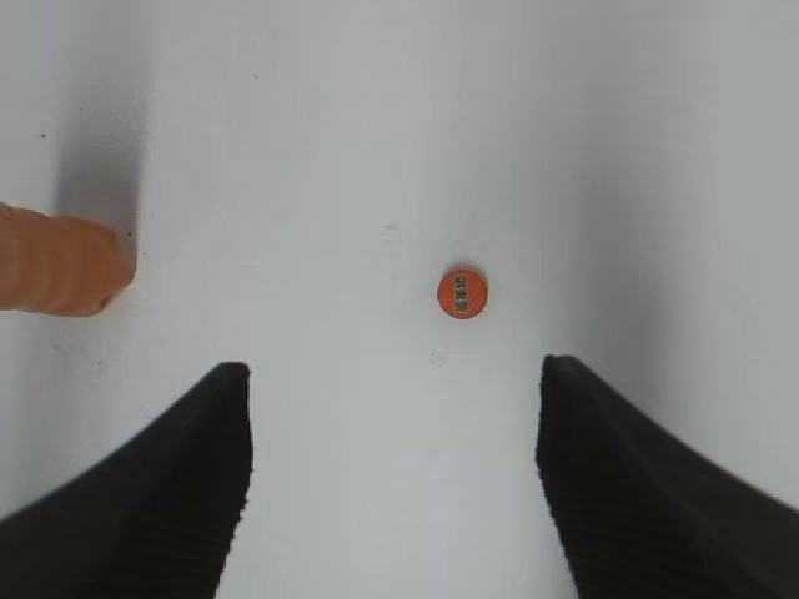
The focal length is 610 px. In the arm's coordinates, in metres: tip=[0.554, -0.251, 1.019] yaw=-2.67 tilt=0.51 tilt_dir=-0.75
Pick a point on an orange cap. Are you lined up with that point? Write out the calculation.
Orange cap: pixel (465, 287)
Going straight down, the gripper lands at: (464, 342)
Gap right in the image ≈ 0.000 m
Gap up in the image ≈ 0.031 m
Image right, in the arm's axes = (cos(yaw), sin(yaw)) = (cos(-2.67), sin(-2.67)) = (-0.891, -0.454)
Image up, in the arm's axes = (-sin(yaw), cos(yaw)) = (0.454, -0.891)
Move = gap right · image right + gap up · image up = 0.000 · (-0.891, -0.454) + 0.031 · (0.454, -0.891) = (0.014, -0.028) m
Goal = tip + move = (0.554, -0.251) + (0.014, -0.028) = (0.568, -0.279) m
Distance to move = √(0.014² + (-0.028)²) = 0.031 m
Lined up (within 0.02 m)? 0.031 ≥ 0.02, so no
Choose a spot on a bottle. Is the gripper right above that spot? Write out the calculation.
Bottle: pixel (65, 265)
Going straight down, the gripper lands at: (464, 342)
Gap right in the image ≈ -0.223 m
Gap up in the image ≈ 0.045 m
Image right, in the arm's axes = (cos(yaw), sin(yaw)) = (cos(-2.67), sin(-2.67)) = (-0.891, -0.454)
Image up, in the arm's axes = (-sin(yaw), cos(yaw)) = (0.454, -0.891)
Move = gap right · image right + gap up · image up = -0.223 · (-0.891, -0.454) + 0.045 · (0.454, -0.891) = (0.219, 0.061) m
Goal = tip + move = (0.554, -0.251) + (0.219, 0.061) = (0.773, -0.190) m
Distance to move = √(0.219² + 0.061²) = 0.227 m
Lined up (within 0.02 m)? 0.227 ≥ 0.02, so no
